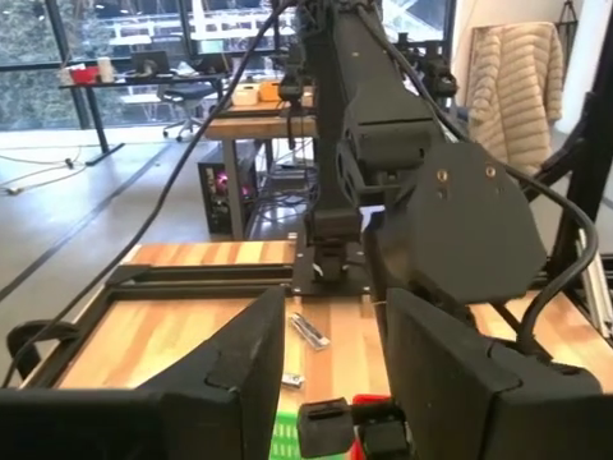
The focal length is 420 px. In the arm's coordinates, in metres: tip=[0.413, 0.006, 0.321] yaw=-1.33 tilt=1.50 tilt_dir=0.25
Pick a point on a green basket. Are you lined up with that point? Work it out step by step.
Green basket: pixel (285, 436)
Spot straight below the gripper: below the picture
Gap right in the picture ~ -0.051 m
Gap up in the picture ~ 0.204 m
Picture right, in the arm's axes = (cos(yaw), sin(yaw)) = (cos(-1.33), sin(-1.33)) = (0.238, -0.971)
Picture up, in the arm's axes = (-sin(yaw), cos(yaw)) = (0.971, 0.238)
Move = gap right * picture right + gap up * picture up = -0.051 * (0.238, -0.971) + 0.204 * (0.971, 0.238) = (0.186, 0.098) m
New position = tip + move = (0.413, 0.006) + (0.186, 0.098) = (0.599, 0.104) m
Distance to move = sqrt(0.186**2 + 0.098**2) = 0.210 m
Lined up (within 0.02 m)? 0.210 >= 0.02, so no
